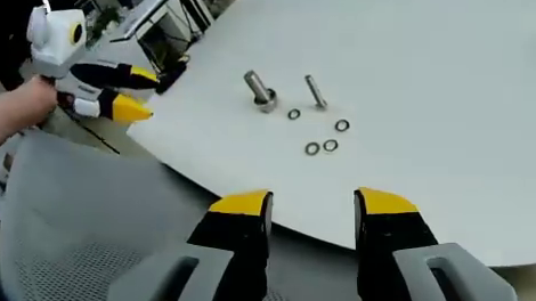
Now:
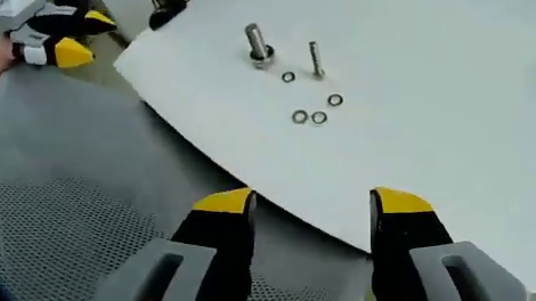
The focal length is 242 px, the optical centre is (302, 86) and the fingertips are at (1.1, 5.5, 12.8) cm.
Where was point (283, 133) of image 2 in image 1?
[299, 167]
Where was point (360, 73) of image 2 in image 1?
[360, 94]
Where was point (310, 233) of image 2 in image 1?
[344, 255]
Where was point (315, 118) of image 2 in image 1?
[327, 146]
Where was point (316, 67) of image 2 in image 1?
[317, 99]
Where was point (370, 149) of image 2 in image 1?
[384, 163]
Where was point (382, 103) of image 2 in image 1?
[387, 116]
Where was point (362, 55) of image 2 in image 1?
[358, 77]
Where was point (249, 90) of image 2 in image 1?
[259, 133]
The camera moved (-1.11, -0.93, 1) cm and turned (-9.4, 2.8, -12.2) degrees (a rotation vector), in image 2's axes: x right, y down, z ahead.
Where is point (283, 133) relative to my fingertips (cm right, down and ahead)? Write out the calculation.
In image 1: (299, 167)
Lens distortion: too large to triangulate
Depth by eye ≈ 27.8 cm
Right of the camera ≈ -2.3 cm
Down from the camera ≈ 5.6 cm
Offset = (right, down, depth) - fingertips = (-2.3, 5.6, 27.8) - (1.1, 5.5, 12.8) = (-3.4, 0.1, 15.0) cm
Between the fingers? no
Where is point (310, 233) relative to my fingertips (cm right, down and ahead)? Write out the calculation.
In image 1: (344, 255)
Lens distortion: too large to triangulate
Depth by eye ≈ 20.5 cm
Right of the camera ≈ 0.8 cm
Down from the camera ≈ 14.4 cm
Offset = (right, down, depth) - fingertips = (0.8, 14.4, 20.5) - (1.1, 5.5, 12.8) = (-0.3, 8.9, 7.7) cm
Between the fingers? no
